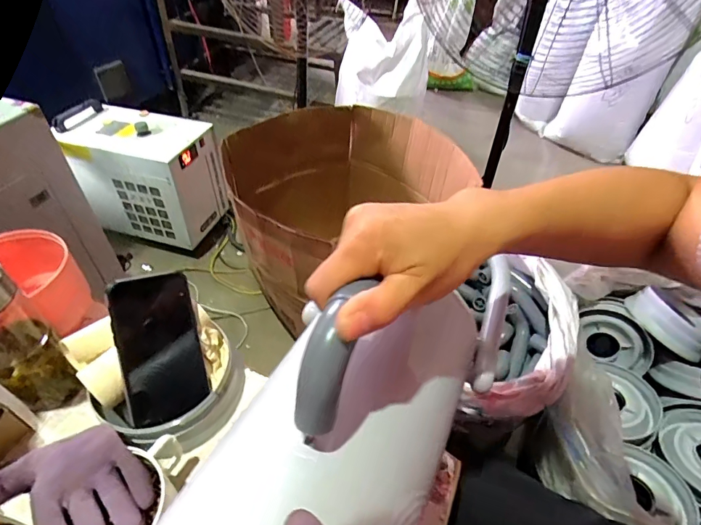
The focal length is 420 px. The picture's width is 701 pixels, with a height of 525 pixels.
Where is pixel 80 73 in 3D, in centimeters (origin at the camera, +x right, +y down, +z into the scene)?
(-125.3, -87.6, 195.4)

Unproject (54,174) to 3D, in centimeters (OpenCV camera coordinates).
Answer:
(-71.3, -21.2, 101.4)

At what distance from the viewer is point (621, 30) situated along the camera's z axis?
109.6 centimetres

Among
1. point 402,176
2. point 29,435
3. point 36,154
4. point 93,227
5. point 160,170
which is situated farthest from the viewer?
point 402,176

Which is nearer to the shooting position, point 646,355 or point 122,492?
point 122,492

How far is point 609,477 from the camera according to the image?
0.570 m

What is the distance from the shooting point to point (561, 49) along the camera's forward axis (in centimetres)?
109.3

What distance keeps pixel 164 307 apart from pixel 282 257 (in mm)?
314

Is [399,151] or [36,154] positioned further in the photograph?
[399,151]

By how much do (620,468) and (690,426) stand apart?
0.319 meters

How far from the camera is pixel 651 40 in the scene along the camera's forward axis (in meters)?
1.154

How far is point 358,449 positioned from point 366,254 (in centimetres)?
11.9

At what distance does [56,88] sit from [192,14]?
2.594ft

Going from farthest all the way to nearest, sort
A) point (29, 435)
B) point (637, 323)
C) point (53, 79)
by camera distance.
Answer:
point (53, 79)
point (637, 323)
point (29, 435)

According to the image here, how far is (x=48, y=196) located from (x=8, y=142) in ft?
0.485

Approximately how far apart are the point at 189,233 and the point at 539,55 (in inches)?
51.41

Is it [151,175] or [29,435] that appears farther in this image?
[151,175]

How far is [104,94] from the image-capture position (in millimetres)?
2073

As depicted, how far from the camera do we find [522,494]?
542 millimetres

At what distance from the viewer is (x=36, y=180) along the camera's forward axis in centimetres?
99.0

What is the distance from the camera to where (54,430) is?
0.493 meters

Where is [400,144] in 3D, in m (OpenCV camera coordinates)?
(0.171, -0.401, 1.433)

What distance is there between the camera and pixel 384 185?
1.638 m
